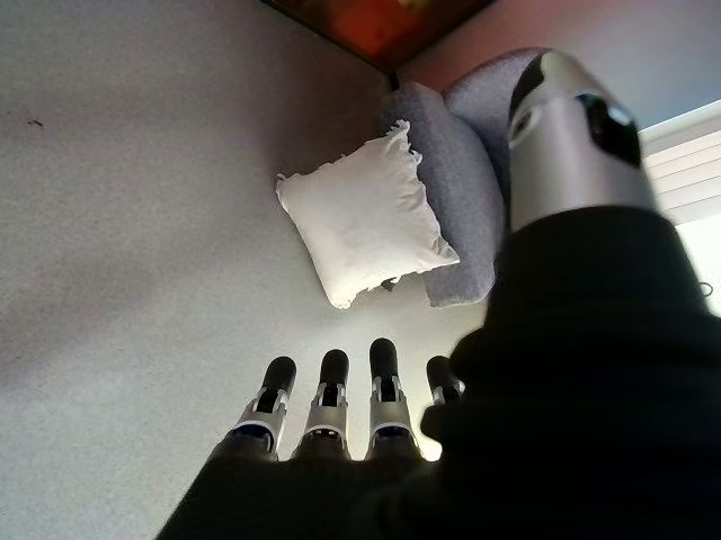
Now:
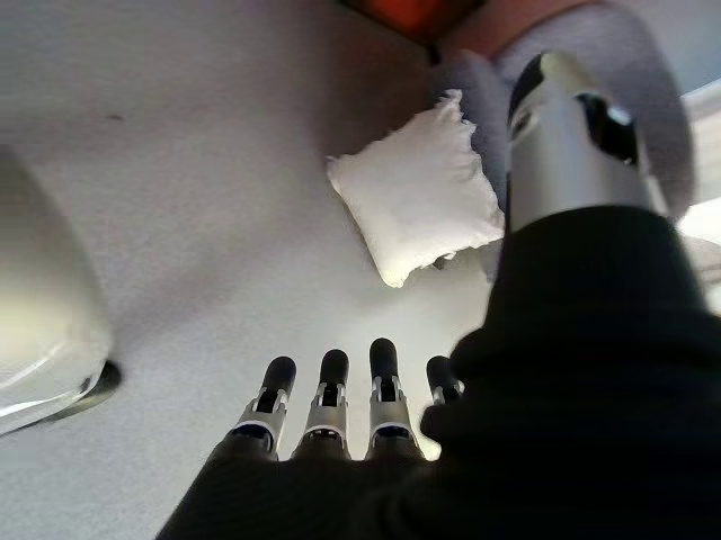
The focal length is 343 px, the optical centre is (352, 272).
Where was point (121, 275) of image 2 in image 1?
[24, 296]
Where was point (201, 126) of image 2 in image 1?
[135, 137]
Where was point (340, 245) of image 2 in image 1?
[286, 266]
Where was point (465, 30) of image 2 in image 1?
[422, 63]
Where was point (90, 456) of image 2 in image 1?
out of view
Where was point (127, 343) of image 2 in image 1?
[26, 373]
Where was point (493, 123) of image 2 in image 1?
[439, 155]
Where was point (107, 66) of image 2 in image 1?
[30, 69]
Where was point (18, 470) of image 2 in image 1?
out of view
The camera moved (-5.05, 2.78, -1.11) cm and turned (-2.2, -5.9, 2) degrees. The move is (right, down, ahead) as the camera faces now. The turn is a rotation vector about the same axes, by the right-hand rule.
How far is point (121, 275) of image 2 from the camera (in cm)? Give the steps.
In image 1: (24, 296)
Lens distortion: small
Without the rotation = (24, 296) rotated by (2.2, 5.9, -2) degrees = (87, 291)
Disparity in x = 87 - 121 = -34 px
Pixels from centre = 87 - 352 = -265 px
Depth = (focal length * move right - pixels from centre * move ahead) / disparity = (343 * (-5.05) - (-265) * (-1.11)) / (-34) = (-1732.15 - 294.15) / (-34) = -2026.3 / (-34) = 59.6 cm
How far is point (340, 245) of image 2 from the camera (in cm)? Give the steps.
In image 1: (286, 266)
Lens distortion: small
Without the rotation = (286, 266) rotated by (2.2, 5.9, -2) degrees = (322, 255)
Disparity in x = 322 - 340 = -18 px
Pixels from centre = 322 - 352 = -30 px
Depth = (focal length * move right - pixels from centre * move ahead) / disparity = (343 * (-5.05) - (-30) * (-1.11)) / (-18) = (-1732.15 - 33.3) / (-18) = -1765.45 / (-18) = 98.1 cm
